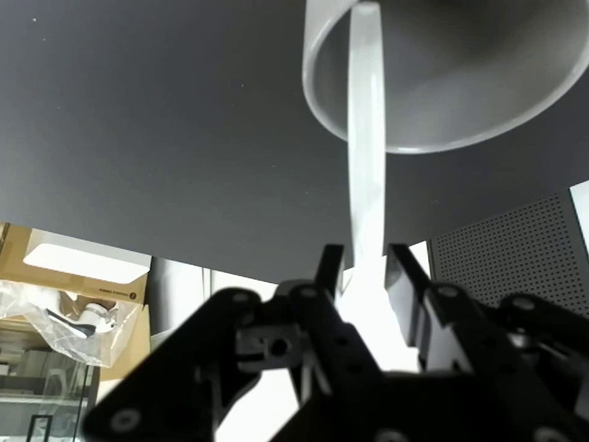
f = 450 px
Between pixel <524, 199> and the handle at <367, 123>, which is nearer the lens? The handle at <367, 123>, I think.
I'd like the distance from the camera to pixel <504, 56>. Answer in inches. 6.6 inches from the camera.
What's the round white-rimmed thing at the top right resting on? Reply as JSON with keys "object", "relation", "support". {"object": "round white-rimmed container", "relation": "on", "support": "dark flat surface"}
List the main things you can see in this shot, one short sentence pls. I can see a black gripper, a long white utensil-like strip, a white cup-like container, a dark surface, an open cardboard box with clear plastic, and a perforated dark panel.
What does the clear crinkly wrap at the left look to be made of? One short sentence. It looks like thin transparent plastic.
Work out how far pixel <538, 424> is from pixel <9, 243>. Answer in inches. Roughly 81.0 inches in a straight line.
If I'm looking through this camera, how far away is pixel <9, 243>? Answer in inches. The camera is 69.5 inches from pixel <9, 243>.
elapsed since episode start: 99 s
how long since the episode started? 99 s
